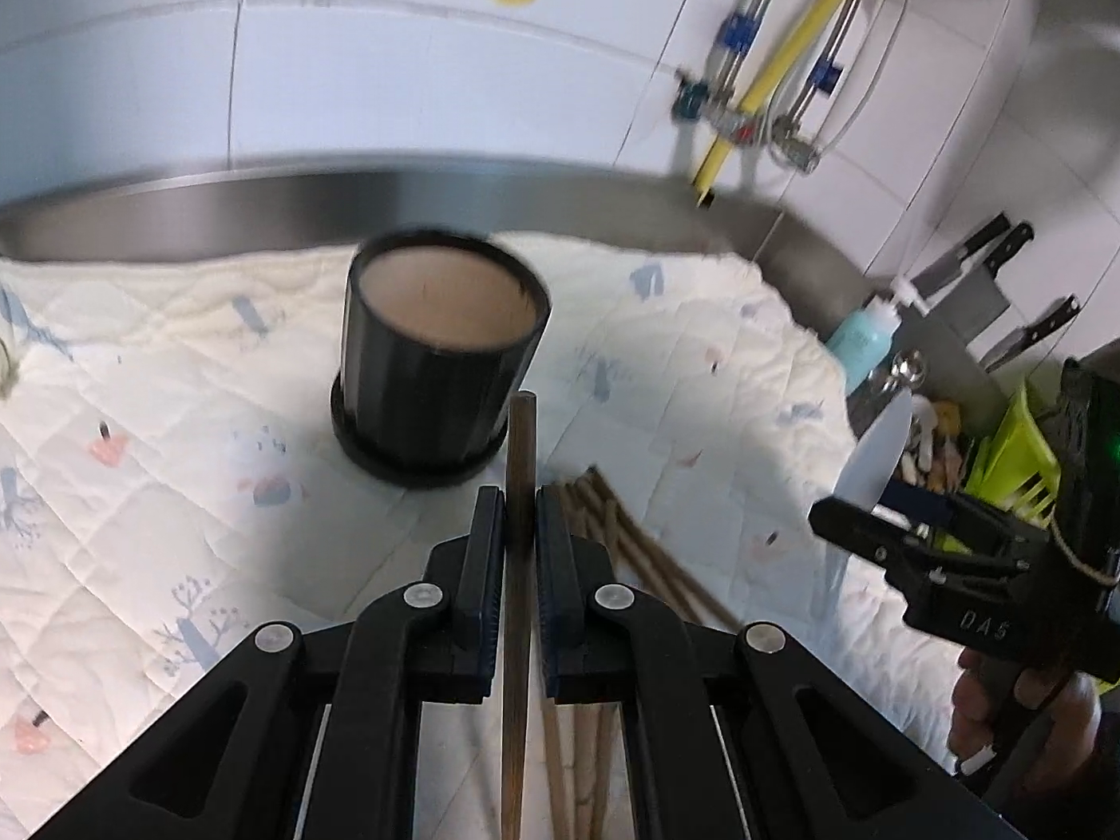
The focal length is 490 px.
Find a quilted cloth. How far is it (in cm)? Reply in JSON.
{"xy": [156, 492], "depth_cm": 21.4}
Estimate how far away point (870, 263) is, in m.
0.508
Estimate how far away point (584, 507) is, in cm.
29.5
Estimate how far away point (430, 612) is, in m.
0.076
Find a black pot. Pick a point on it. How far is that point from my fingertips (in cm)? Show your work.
Where the fingertips would meet: pixel (523, 499), depth ≈ 13.1 cm
Black pot: pixel (445, 315), depth ≈ 27.3 cm
Ahead = object depth - fingertip depth = 27.3 - 13.1 = 14.2 cm
Right of the fingertips ≈ -4.4 cm
Down from the fingertips ≈ -6.6 cm
Straight-line distance = √(ahead² + right² + down²) = √(14.2² + (-4.4)² + (-6.6)²) = 16.3 cm
